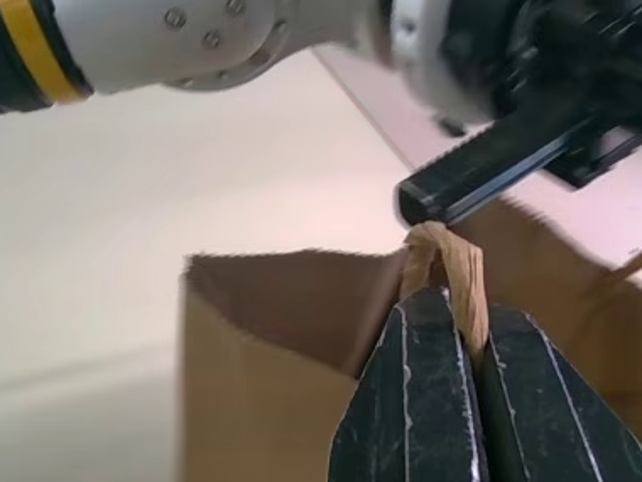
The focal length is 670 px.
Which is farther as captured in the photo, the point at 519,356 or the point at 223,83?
the point at 223,83

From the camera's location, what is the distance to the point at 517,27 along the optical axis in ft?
0.481

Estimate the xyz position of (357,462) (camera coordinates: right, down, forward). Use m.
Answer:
(0.004, 0.021, 0.064)

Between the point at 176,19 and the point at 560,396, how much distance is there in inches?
5.78

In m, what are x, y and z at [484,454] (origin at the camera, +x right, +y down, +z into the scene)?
(0.016, 0.021, 0.063)

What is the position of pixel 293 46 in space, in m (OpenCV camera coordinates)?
(-0.007, -0.055, 0.191)

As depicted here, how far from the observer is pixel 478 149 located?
0.140 metres

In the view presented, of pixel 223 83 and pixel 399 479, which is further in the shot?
pixel 223 83

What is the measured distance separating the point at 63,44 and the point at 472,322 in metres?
0.143

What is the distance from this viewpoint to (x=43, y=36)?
0.176 m

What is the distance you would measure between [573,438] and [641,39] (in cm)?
10.4

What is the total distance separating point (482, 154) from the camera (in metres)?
0.138

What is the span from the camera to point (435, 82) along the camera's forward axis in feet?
0.559

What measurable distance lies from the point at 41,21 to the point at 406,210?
0.344 ft

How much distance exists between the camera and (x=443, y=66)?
16.7cm

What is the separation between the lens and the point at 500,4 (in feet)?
0.475

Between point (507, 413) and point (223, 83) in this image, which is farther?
point (223, 83)

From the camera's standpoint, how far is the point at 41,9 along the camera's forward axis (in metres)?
0.172

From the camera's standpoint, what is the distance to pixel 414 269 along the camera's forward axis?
10.6cm

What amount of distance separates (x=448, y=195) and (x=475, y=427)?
76 millimetres

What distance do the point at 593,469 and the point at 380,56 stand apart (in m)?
0.146
